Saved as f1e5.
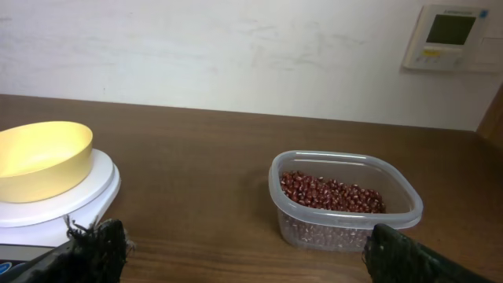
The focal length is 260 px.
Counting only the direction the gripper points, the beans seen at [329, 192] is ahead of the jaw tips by 19.2 cm.
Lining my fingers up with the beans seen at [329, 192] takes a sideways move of 9.9 cm to the right.
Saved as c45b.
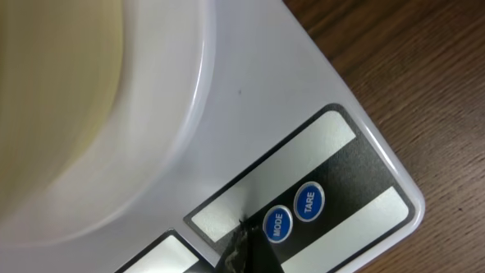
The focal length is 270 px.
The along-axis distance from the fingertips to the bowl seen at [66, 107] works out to 0.7 cm.
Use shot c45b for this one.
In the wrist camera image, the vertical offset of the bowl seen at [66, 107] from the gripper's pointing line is 4.8 cm up.
